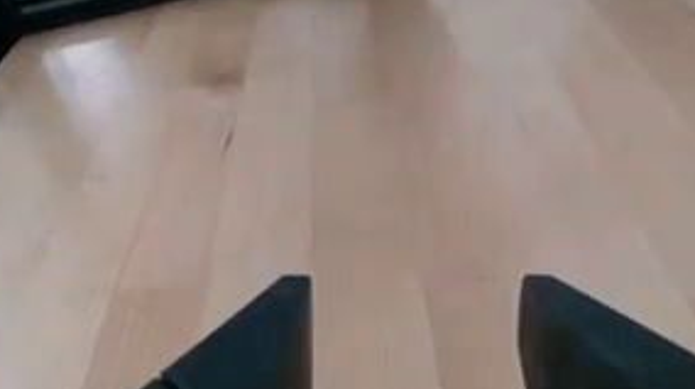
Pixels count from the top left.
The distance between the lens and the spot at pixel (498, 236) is 338 millimetres.
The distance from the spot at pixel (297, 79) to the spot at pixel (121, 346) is 233 millimetres.
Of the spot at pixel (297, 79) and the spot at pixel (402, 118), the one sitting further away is the spot at pixel (297, 79).
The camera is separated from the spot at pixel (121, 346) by 332 millimetres.
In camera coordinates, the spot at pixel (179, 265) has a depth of 369 millimetres.
